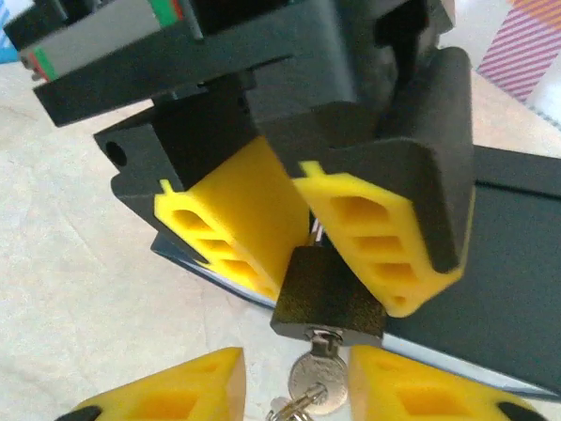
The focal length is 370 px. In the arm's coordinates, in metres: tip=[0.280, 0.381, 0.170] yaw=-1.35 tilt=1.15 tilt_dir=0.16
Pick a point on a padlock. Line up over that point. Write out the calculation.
Padlock: pixel (326, 300)
Spot straight below the gripper: (292, 376)
Offset right in the image ~ 0.008 m
Offset up in the image ~ 0.018 m
Image right, in the arm's axes = (cos(yaw), sin(yaw)) = (cos(-1.35), sin(-1.35)) = (0.219, -0.976)
Image up, in the arm's axes = (-sin(yaw), cos(yaw)) = (0.976, 0.219)
Move = offset right * image right + offset up * image up = 0.008 * (0.219, -0.976) + 0.018 * (0.976, 0.219) = (0.019, -0.004) m
New position = tip + move = (0.280, 0.381) + (0.019, -0.004) = (0.299, 0.377) m
Distance to move = sqrt(0.019**2 + (-0.004)**2) = 0.019 m
Lined up before moving (within 0.02 m)? 0.019 < 0.02, so yes
